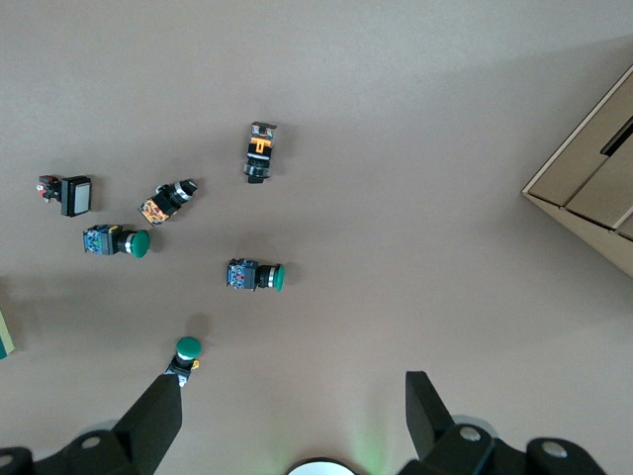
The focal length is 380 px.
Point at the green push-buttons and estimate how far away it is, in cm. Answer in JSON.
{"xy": [255, 276], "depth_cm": 54.1}
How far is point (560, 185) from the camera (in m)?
0.463
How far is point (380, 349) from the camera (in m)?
0.613
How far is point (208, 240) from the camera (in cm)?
54.7
